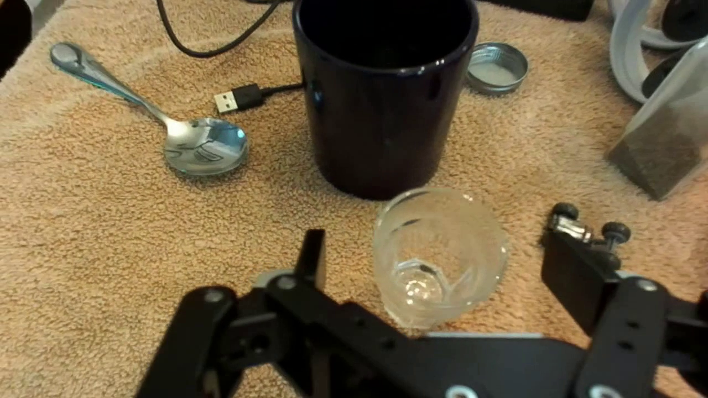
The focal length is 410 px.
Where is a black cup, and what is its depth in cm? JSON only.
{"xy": [381, 127], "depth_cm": 18.4}
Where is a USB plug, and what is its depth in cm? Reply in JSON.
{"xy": [238, 99], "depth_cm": 26.8}
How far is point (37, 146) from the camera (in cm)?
25.3
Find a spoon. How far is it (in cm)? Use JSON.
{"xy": [204, 146], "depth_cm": 23.3}
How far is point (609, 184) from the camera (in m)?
0.241
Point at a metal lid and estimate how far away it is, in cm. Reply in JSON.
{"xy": [497, 68], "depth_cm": 28.8}
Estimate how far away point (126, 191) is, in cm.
23.9
